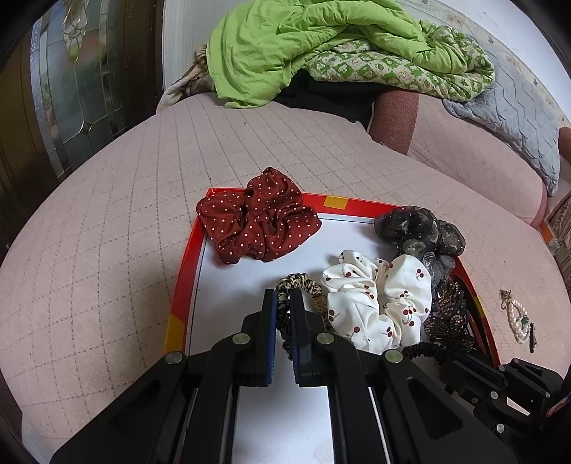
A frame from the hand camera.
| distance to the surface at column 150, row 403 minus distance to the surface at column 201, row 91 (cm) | -46.3 |
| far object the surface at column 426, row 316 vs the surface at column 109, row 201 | surface at column 109, row 201 |
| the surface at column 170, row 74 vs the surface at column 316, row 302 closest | surface at column 316, row 302 |
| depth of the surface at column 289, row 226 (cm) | 16.7 |
